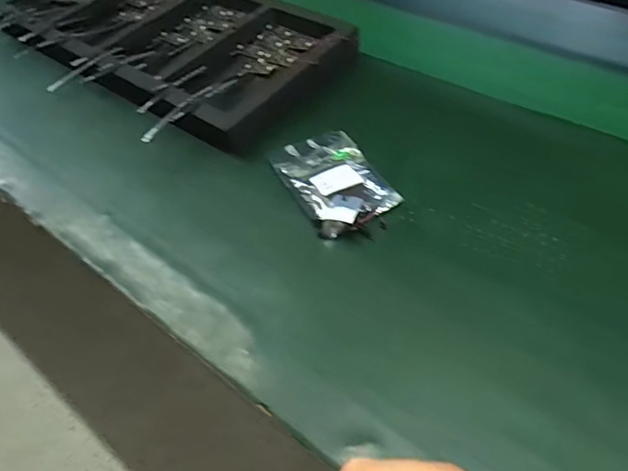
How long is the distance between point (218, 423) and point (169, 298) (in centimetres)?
76.9

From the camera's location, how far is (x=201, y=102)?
0.500m

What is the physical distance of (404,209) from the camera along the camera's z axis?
0.414 metres

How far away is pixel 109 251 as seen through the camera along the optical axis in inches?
16.81

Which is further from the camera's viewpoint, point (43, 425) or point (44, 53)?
point (43, 425)

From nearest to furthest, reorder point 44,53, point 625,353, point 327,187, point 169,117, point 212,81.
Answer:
point 625,353
point 327,187
point 169,117
point 212,81
point 44,53

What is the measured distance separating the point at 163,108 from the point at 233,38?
0.149 meters

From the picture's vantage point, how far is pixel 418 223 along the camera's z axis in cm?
40.7

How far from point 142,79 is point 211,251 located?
260 mm

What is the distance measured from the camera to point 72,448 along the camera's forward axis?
3.326 ft

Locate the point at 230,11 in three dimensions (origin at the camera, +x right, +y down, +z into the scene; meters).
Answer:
(-0.118, -0.314, 0.672)

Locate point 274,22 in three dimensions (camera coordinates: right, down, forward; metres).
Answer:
(-0.052, -0.276, 0.619)

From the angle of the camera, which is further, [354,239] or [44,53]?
[44,53]

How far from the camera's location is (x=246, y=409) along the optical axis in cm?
104.7

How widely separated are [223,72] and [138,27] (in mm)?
168

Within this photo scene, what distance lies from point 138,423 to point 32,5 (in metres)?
1.192

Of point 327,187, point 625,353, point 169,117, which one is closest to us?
point 625,353

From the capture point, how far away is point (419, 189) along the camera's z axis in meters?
0.427

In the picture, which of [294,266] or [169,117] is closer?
[294,266]

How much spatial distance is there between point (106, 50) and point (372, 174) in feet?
1.264

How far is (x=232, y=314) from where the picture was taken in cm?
36.1

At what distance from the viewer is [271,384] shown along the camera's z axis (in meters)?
0.326

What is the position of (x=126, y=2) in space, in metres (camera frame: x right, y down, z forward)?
(-0.284, -0.353, 0.727)
